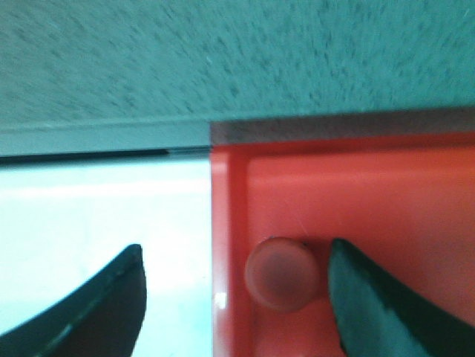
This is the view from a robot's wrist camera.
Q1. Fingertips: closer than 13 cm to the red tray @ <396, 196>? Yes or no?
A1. No.

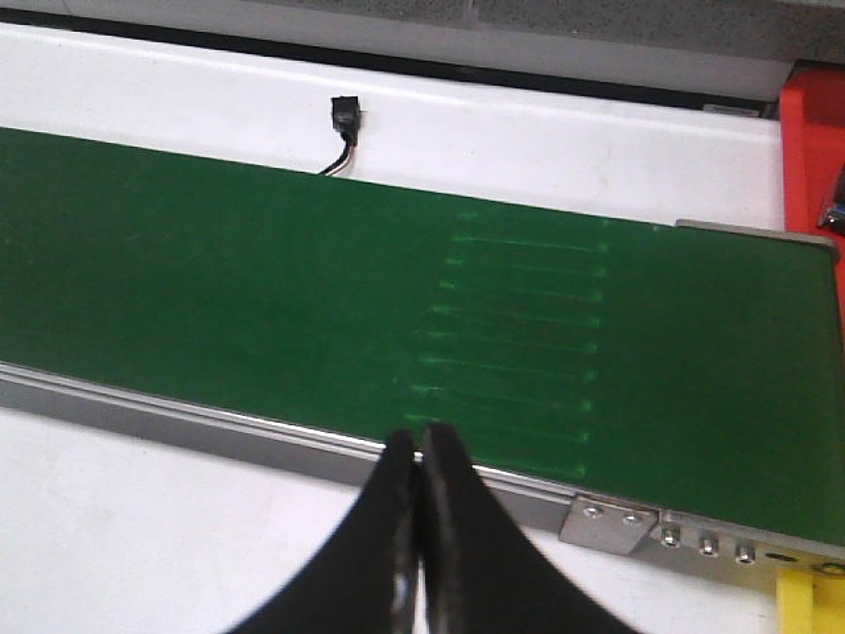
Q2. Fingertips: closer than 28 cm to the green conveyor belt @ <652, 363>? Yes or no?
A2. Yes.

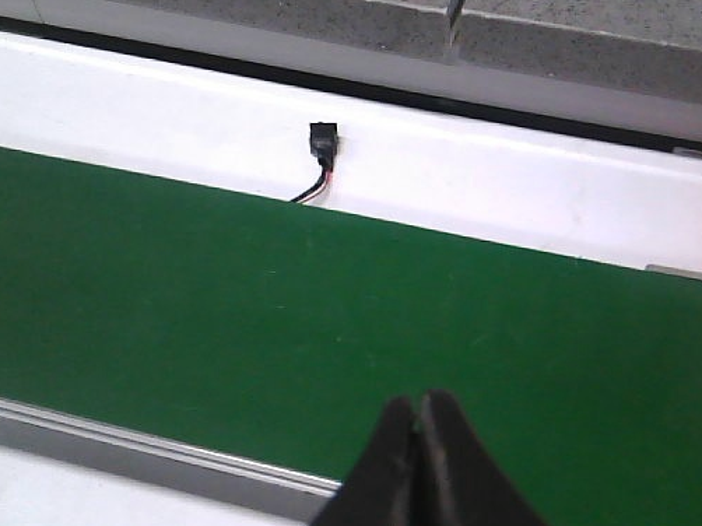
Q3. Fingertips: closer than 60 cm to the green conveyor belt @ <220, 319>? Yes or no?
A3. Yes.

